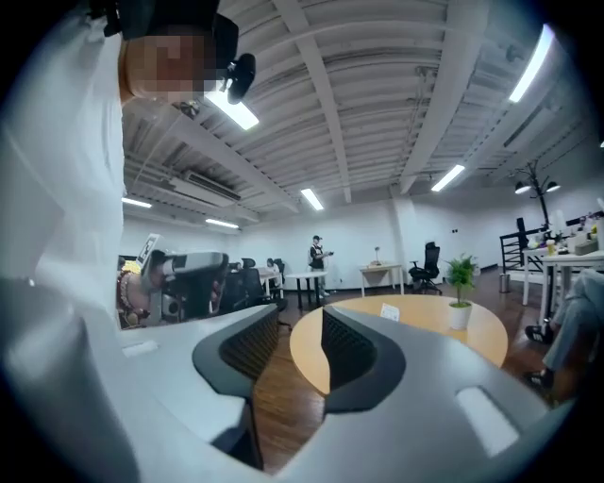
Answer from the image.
Measured from the camera, the spot at 231,290 is 1.9 meters away.
Measured from the camera, the spot at 306,183 is 3.7 meters away.
Measured from the camera, the spot at 257,195 is 4.1 meters away.
